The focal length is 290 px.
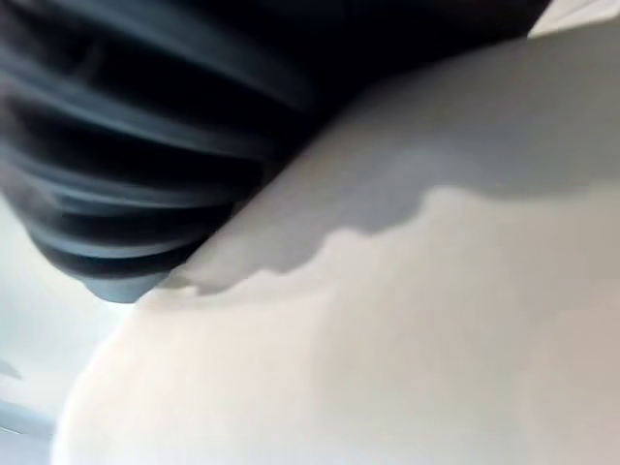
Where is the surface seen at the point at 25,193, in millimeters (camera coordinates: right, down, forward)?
(-76, -14, 80)

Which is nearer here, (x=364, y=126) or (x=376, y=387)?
(x=376, y=387)

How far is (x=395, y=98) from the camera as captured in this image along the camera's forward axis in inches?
2.82

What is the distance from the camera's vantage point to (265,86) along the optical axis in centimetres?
6.1

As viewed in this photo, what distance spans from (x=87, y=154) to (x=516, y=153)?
0.266 ft

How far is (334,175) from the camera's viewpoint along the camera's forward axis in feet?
0.21

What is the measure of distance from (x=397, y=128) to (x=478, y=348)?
0.154 feet

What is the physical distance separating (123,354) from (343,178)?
6.3cm

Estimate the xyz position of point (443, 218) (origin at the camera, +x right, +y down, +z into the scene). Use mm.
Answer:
(22, -4, 47)

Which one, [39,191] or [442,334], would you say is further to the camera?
[39,191]

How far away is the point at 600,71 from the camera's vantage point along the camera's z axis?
5.0 cm

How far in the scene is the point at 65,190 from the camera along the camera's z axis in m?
0.07

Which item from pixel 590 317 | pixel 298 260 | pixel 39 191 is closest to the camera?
pixel 590 317

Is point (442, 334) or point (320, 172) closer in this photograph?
point (442, 334)

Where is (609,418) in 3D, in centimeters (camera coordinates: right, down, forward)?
(3.0, 1.7, 2.8)

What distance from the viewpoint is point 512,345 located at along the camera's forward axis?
3.5 cm

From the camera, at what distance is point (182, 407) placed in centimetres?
5.0

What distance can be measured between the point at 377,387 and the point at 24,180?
0.313ft

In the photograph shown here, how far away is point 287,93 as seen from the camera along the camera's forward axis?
2.52 inches

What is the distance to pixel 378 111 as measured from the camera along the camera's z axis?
0.07 m

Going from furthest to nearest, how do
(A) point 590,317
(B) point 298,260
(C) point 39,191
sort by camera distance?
(C) point 39,191 > (B) point 298,260 > (A) point 590,317
